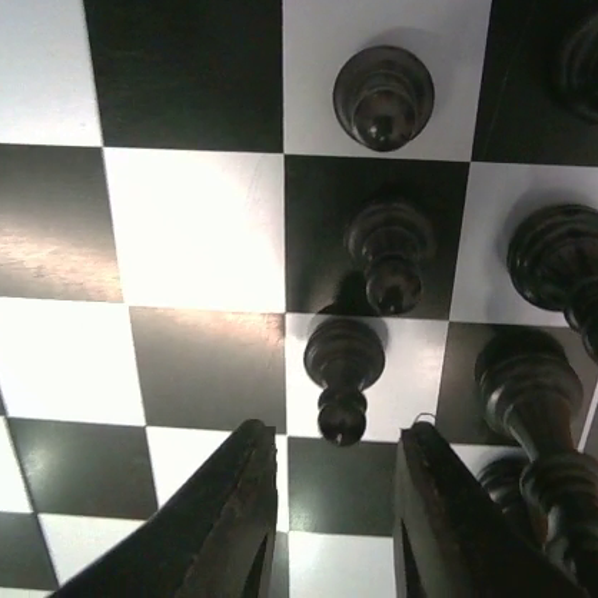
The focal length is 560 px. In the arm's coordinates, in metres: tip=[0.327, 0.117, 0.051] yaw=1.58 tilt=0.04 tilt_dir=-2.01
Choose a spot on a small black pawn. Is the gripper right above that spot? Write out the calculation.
Small black pawn: at (345, 355)
Spot straight below the gripper: (342, 434)
Error right in the image ≈ 0.000 m
Error up in the image ≈ 0.010 m
Image right, in the arm's axes = (cos(yaw), sin(yaw)) = (cos(1.58), sin(1.58)) = (-0.009, 1.000)
Image up, in the arm's axes = (-sin(yaw), cos(yaw)) = (-1.000, -0.009)
Move = error right × image right + error up × image up = 0.000 × (-0.009, 1.000) + 0.010 × (-1.000, -0.009) = (-0.010, 0.000) m
New position = tip + move = (0.327, 0.117) + (-0.010, 0.000) = (0.317, 0.117) m
Distance to move = √((-0.010)² + 0.000²) = 0.010 m
Lined up (within 0.02 m)? 0.010 < 0.02, so yes
